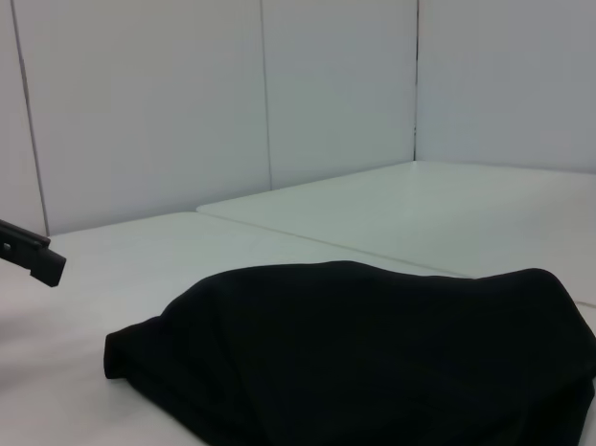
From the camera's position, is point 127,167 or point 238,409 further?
point 127,167

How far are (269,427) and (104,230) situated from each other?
0.560 meters

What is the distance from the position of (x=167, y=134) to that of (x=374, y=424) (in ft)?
2.237

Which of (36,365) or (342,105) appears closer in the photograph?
(36,365)

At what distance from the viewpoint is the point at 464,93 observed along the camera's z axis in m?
1.191

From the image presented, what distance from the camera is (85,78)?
0.811m

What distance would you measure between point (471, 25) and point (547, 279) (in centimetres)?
82.9

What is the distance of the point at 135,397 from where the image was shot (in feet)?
1.222

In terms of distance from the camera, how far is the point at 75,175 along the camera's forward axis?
0.824 metres

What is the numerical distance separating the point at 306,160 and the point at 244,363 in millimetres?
764

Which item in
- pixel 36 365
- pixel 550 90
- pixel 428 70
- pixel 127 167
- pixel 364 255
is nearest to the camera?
pixel 36 365

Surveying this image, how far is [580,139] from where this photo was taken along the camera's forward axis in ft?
3.424

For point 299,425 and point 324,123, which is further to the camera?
point 324,123

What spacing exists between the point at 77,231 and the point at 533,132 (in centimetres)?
82.5

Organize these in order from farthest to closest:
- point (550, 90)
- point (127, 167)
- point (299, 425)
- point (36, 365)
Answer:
1. point (550, 90)
2. point (127, 167)
3. point (36, 365)
4. point (299, 425)

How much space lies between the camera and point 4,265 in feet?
2.188

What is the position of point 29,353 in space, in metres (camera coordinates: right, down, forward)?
(-0.203, 0.099, 0.443)

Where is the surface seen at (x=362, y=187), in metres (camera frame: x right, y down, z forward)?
(0.117, -0.065, 1.050)

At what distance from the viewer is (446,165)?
1.238m

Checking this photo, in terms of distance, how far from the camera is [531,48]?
107.3cm

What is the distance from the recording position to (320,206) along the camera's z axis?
901 millimetres

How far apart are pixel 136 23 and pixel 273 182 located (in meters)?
0.359

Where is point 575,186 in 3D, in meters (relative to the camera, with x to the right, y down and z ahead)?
(0.456, -0.061, 0.961)
